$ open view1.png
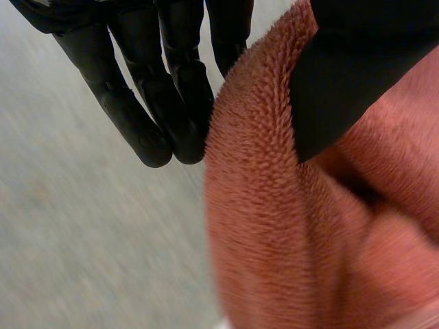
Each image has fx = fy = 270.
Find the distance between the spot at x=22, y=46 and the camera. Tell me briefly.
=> Close to 46.8 cm.
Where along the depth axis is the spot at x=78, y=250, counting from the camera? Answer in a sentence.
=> I'd estimate 46.9 cm.
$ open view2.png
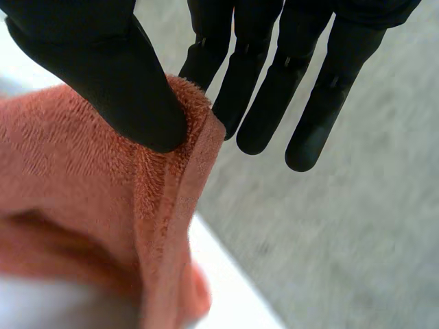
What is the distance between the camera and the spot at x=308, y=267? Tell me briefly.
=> About 54.3 cm.
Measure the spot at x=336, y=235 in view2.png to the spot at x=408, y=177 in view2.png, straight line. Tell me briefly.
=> Straight line: 16.8 cm.
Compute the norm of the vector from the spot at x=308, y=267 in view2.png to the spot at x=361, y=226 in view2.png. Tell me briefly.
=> Roughly 13.1 cm.
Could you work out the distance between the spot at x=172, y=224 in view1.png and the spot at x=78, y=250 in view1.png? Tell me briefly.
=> Approximately 17.1 cm.
